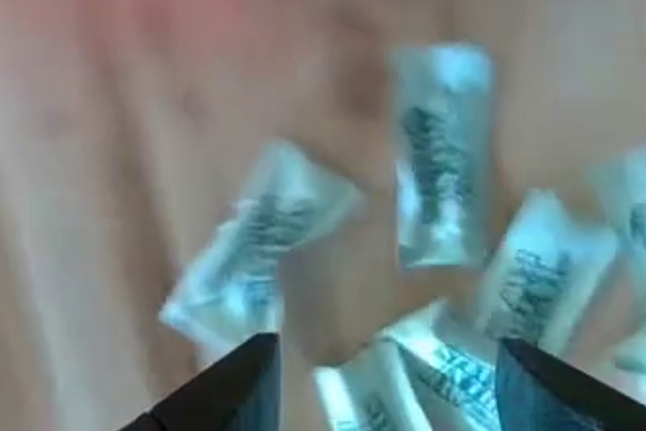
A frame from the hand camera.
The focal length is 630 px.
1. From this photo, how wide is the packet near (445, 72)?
1.0 in.
